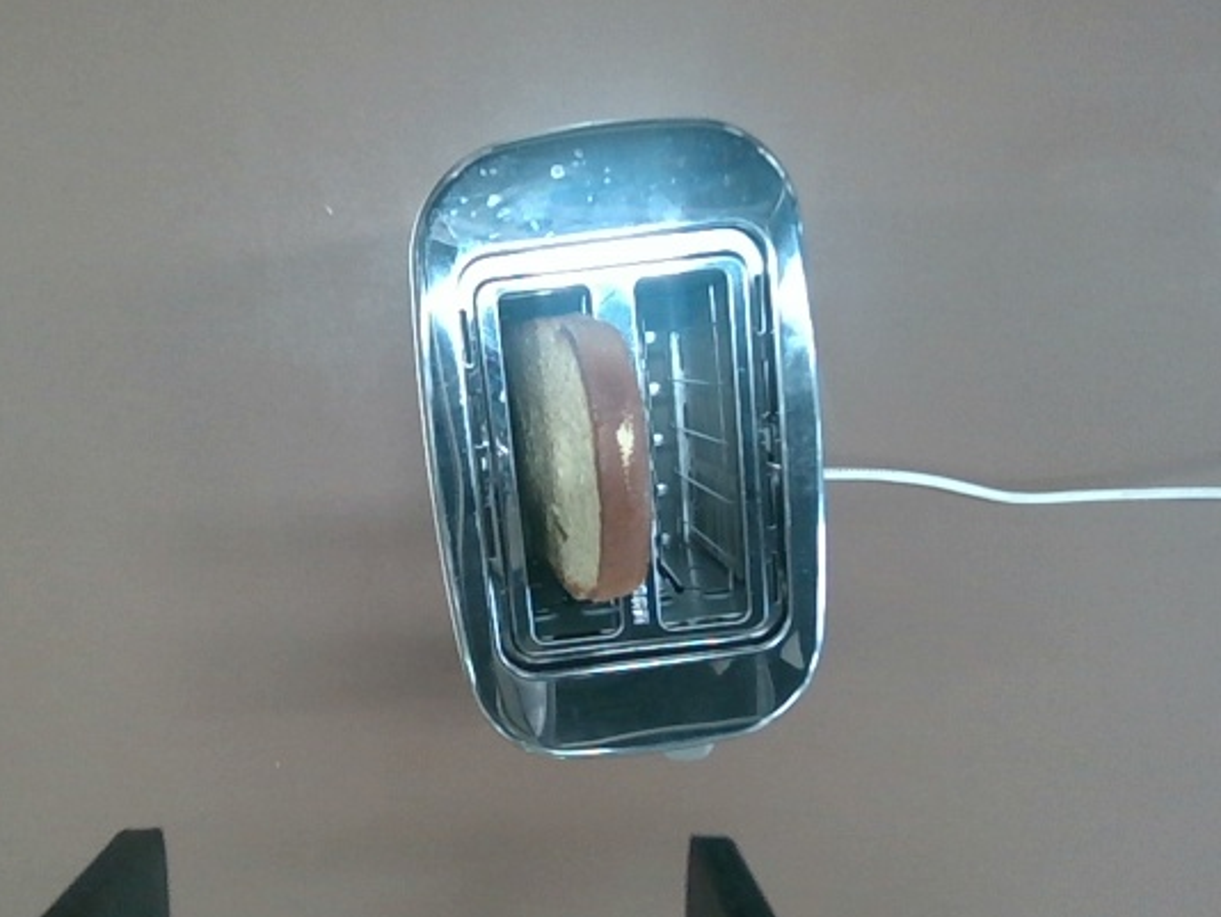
Picture a shutter sliding up over the image from the bottom. Which gets covered first: the bread @ 577,410 or the toaster @ 655,232? Return JSON.
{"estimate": "the bread"}
Reading the photo as a north-up map, which of the toaster @ 655,232 or the bread @ 577,410 would you reach first when walking in from its southern edge? Return JSON.
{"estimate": "the bread"}
